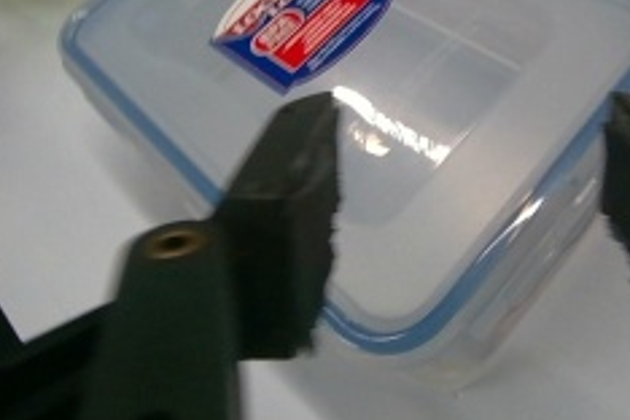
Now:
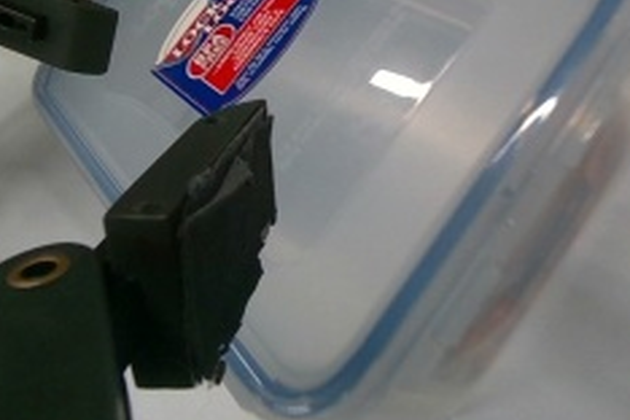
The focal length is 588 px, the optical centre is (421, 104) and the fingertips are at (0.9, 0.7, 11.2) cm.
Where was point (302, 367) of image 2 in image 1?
[383, 315]
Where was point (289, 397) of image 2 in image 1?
[371, 336]
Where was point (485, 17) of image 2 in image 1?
[545, 43]
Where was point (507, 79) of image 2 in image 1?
[564, 98]
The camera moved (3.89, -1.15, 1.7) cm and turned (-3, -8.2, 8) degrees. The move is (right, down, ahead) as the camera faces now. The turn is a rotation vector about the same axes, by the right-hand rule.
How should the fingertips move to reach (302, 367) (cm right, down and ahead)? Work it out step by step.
Same point in image 1: (383, 315)
Lens distortion: small
Without the rotation = (383, 315) rotated by (3, 8.2, -8) degrees = (494, 279)
Shift in x = 494 − 302 = 192 px
Pixels from centre = 494 − 421 = 73 px
Depth = (focal length × move right − pixels from centre × move ahead) ÷ shift = (588 × 3.89 − 73 × 1.7) ÷ 192 = (2287.32 − 124.1) ÷ 192 = 2163.22 ÷ 192 = 11.3 cm
Right of the camera = (x − centre x) × depth ÷ focal length = (302 − 421) × 11.3 ÷ 588 = -2.3 cm
Down from the camera = (y − centre y) × depth ÷ focal length = (367 − 104) × 11.3 ÷ 588 = 5.1 cm
From the fingertips = (right, down, depth) − fingertips = (-2.3, 5.1, 11.3) − (0.9, 0.7, 11.2) = (-3.2, 4.4, 0.1) cm
Would closing now pinch that exact spot? no
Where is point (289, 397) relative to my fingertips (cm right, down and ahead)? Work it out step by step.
Same point in image 1: (371, 336)
Lens distortion: small
Without the rotation = (371, 336) rotated by (3, 8.2, -8) degrees = (485, 300)
Shift in x = 485 − 289 = 196 px
Pixels from centre = 485 − 421 = 64 px
Depth = (focal length × move right − pixels from centre × move ahead) ÷ shift = (588 × 3.89 − 64 × 1.7) ÷ 196 = (2287.32 − 108.8) ÷ 196 = 2178.52 ÷ 196 = 11.1 cm
Right of the camera = (x − centre x) × depth ÷ focal length = (289 − 421) × 11.1 ÷ 588 = -2.5 cm
Down from the camera = (y − centre y) × depth ÷ focal length = (397 − 104) × 11.1 ÷ 588 = 5.5 cm
From the fingertips = (right, down, depth) − fingertips = (-2.5, 5.5, 11.1) − (0.9, 0.7, 11.2) = (-3.4, 4.8, -0.1) cm
Would closing now pinch that exact spot? no
